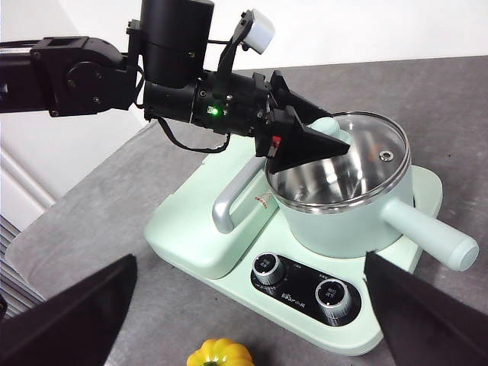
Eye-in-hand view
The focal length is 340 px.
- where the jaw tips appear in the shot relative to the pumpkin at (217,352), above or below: above
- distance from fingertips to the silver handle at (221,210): 30.5 cm
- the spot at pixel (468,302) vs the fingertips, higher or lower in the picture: lower
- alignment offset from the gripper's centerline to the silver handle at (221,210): 3.6 cm left, then 11.5 cm down
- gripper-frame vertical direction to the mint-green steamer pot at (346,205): down
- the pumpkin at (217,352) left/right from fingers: 3.5 cm left
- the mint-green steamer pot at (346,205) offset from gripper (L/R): 9.3 cm right
